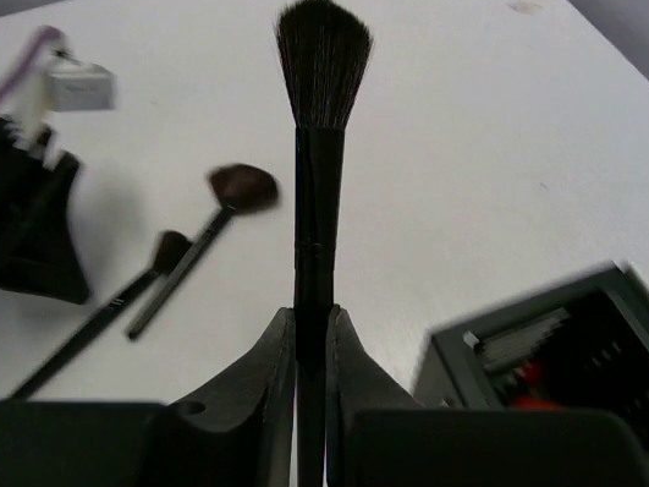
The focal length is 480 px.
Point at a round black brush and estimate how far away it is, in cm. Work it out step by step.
Pixel: (172, 245)
Edge pixels: (35, 392), (182, 235)
Size in pixels = sqrt((182 - 35)^2 + (392 - 235)^2) = 215 px
Real size: about 16.7 cm
Depth = focal length * real size / size in pixels = 480 * 16.7 / 215 = 37.3 cm
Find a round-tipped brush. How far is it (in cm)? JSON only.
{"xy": [325, 45], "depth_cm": 11.3}
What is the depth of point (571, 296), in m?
0.24
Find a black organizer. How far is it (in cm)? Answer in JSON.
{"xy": [588, 343], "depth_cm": 26.7}
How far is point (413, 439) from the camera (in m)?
0.03
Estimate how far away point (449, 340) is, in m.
0.23
